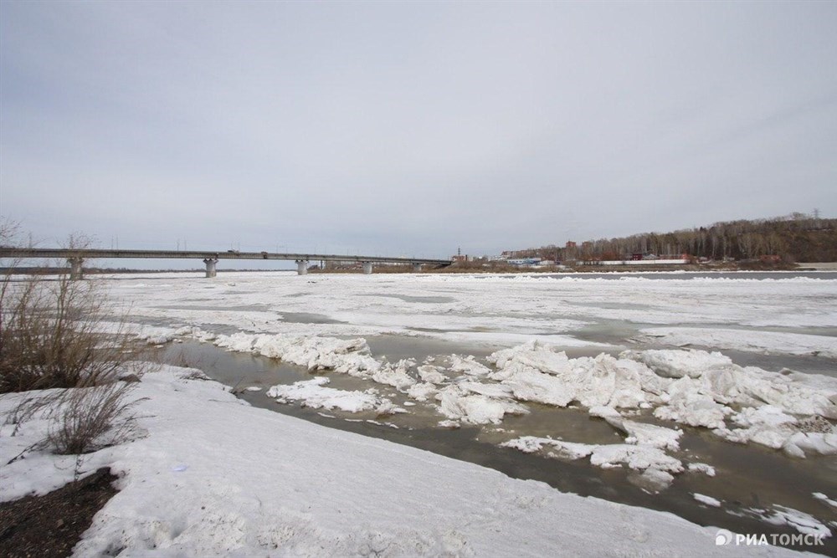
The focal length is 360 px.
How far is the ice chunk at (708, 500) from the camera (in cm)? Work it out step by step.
Opposite edges: (693, 496), (721, 504)
Physical size ≈ 31.0 cm
Apparent size = √((721 - 693)² + (504 - 496)²) = 29 px
Distance = focal length × physical size / apparent size = 360 × 31.0 / 29 = 384.8 cm
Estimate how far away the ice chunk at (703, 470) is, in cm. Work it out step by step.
Opposite edges: (687, 465), (715, 471)
Physical size ≈ 35.9 cm
Apparent size = √((715 - 687)² + (471 - 465)²) = 29 px
Distance = focal length × physical size / apparent size = 360 × 35.9 / 29 = 445.7 cm
